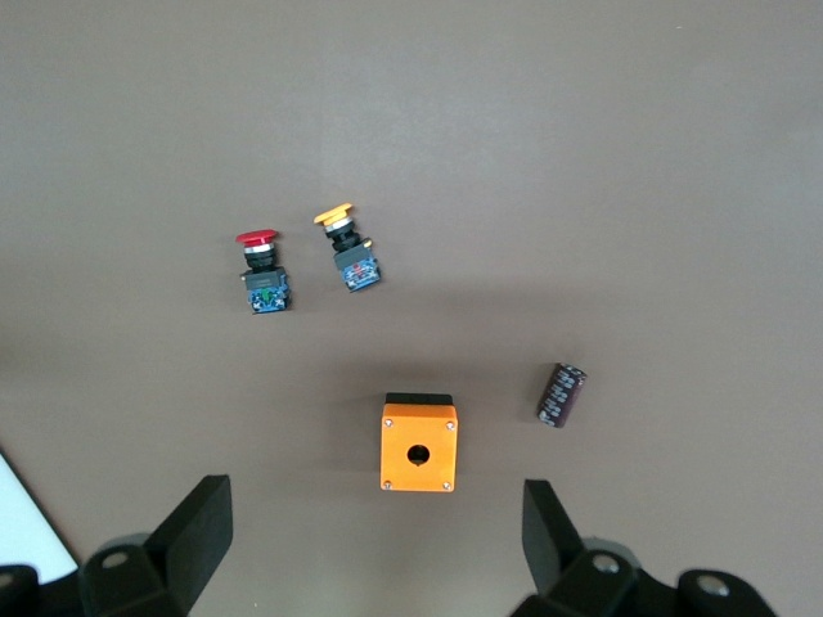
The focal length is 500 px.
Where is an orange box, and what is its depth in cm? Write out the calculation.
Position in the image: (418, 449)
Endpoints: (417, 489), (421, 394)
Size in pixels = √((421 - 417)² + (489 - 394)²) = 95 px
Real size ≈ 9.4 cm
Distance = focal length × real size / size in pixels = 500 × 9.4 / 95 = 49.5 cm
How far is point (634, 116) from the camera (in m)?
0.472
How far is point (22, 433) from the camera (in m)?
0.541
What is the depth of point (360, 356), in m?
0.523
